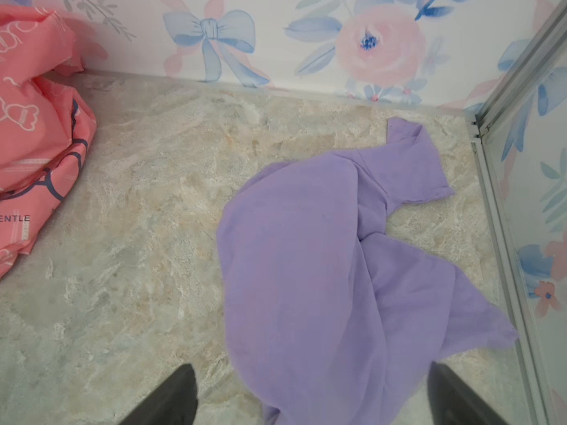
Could you tell me the side and height adjustment to line the gripper up with the coral-pink bow-print cloth at (17, 121)? (Unit: cm)
=> left by 34; up by 4
10 cm forward along the gripper axis — would that still leave it short of the coral-pink bow-print cloth at (17, 121)?
=> Yes
